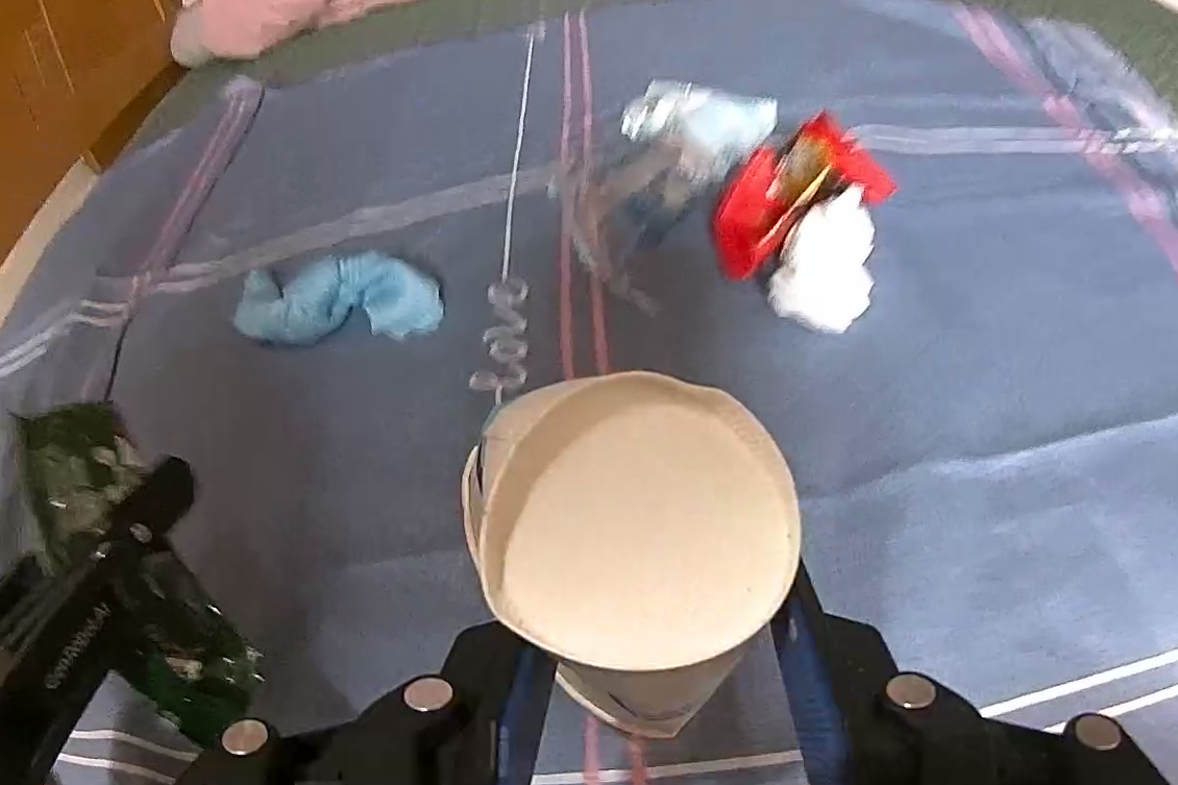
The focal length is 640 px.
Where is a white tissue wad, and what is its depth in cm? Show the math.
Pixel: (824, 264)
Endpoints: (787, 238), (871, 275)
Apparent size = sqrt((871 - 787)**2 + (275 - 238)**2) = 92 px
True size ~ 3.8 cm
Distance from the camera = focal length * true size / apparent size = 640 * 3.8 / 92 = 26.4 cm
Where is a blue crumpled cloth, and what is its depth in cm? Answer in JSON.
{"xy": [338, 297], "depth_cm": 28.5}
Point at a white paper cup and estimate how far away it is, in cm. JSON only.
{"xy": [641, 525], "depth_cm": 9.5}
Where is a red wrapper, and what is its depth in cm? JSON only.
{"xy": [785, 192], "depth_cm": 27.5}
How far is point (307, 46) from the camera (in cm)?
59.3
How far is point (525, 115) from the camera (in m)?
0.394
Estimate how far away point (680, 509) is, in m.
0.096
